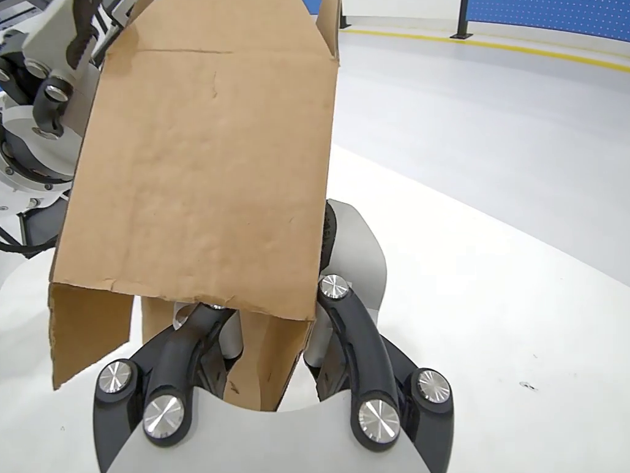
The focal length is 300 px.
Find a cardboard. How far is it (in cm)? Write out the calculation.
Position in the image: (199, 184)
Edge pixels: (80, 156), (325, 182)
Apparent size = √((325 - 80)² + (182 - 156)²) = 246 px
Actual size ≈ 8.8 cm
Depth = focal length · actual size / apparent size = 300 · 8.8 / 246 = 10.7 cm
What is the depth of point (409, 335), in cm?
26.9
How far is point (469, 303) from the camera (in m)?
0.274
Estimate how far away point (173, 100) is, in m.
0.109
